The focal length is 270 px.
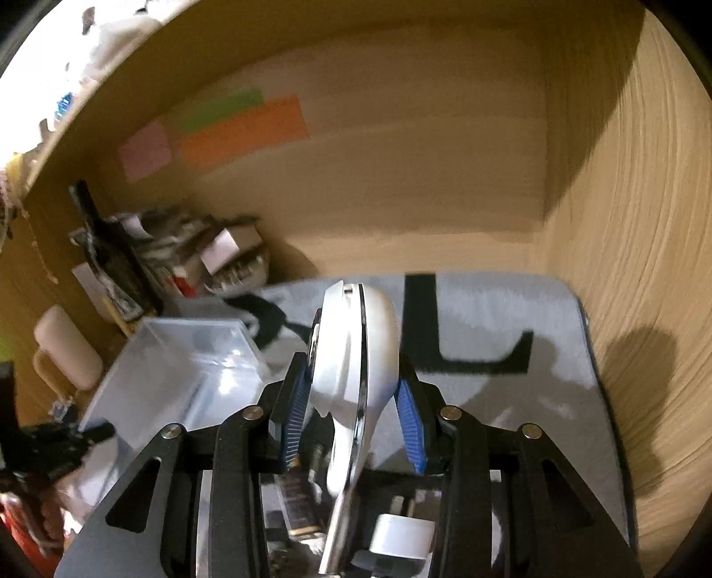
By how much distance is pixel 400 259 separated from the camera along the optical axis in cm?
40.3

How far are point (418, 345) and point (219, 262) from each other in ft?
0.961

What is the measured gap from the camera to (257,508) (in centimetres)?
4.7

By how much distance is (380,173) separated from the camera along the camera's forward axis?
1.083 feet

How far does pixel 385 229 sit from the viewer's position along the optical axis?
1.243 ft

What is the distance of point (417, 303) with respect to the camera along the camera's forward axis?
311mm

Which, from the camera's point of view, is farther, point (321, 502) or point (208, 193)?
point (208, 193)

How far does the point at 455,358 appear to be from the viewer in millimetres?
245

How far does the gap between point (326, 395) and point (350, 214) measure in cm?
31.7

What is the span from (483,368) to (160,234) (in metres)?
0.468

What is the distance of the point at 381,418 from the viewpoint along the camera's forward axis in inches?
8.46

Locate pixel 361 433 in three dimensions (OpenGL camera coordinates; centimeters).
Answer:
(0.5, -5.5, -9.9)

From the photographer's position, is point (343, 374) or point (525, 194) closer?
point (343, 374)

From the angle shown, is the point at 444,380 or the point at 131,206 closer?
the point at 444,380

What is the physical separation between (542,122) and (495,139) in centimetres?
7.6

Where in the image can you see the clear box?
(178, 369)

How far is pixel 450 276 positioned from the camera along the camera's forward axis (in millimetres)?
325

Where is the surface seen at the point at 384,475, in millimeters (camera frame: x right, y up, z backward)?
(27, -137, -174)
